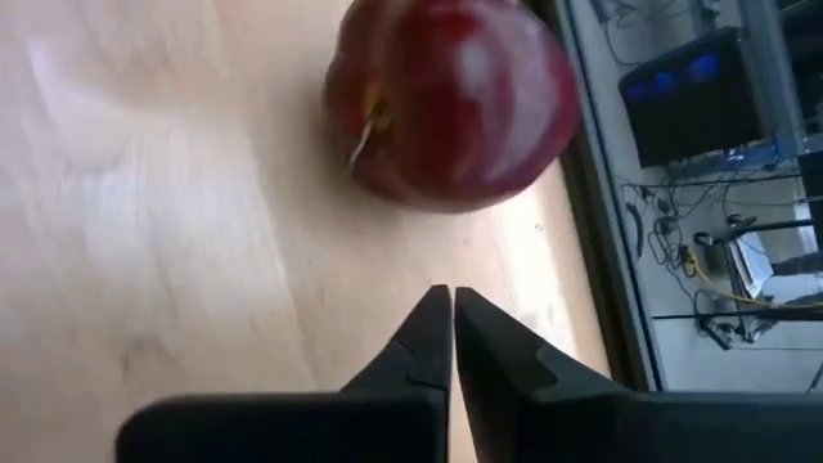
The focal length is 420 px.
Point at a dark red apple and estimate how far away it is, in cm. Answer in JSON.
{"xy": [453, 76], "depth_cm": 10.8}
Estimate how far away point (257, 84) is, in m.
0.137
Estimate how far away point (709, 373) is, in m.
2.255
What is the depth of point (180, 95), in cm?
12.3
